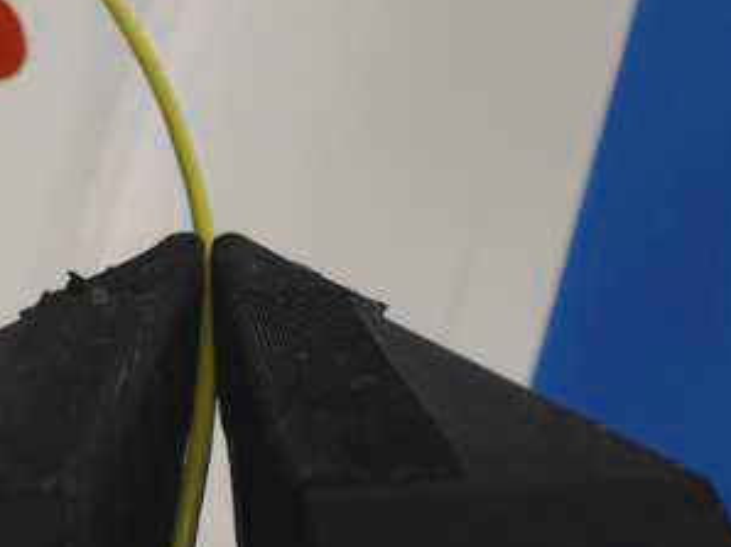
Prompt: What distance is there between the surface at [707, 111] and the surface at [298, 190]? [inches] No need to be exact.
Response: 3 inches

Prompt: If I'm looking through this camera, how far away is the surface at [13, 1]?
[a] 6 inches
[b] 17 inches
[c] 10 inches
Response: c

Prompt: I need to know: is the surface at [582, 288] over 7 inches from the camera?
[a] No
[b] Yes
Response: b

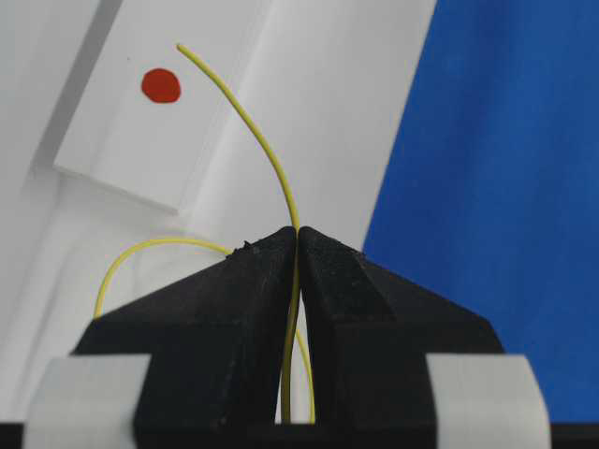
Prompt: What distance is there between the raised white strip at [141, 140] and the surface at [495, 228]?
[a] 7 inches
[b] 4 inches
Response: a

Prompt: If I'm looking through this camera, how far away is the raised white strip at [141, 140]?
[a] 18 inches
[b] 10 inches
Response: b

Prompt: I need to know: is the surface at [334, 282] over 2.6 inches from the camera?
[a] Yes
[b] No
Response: a

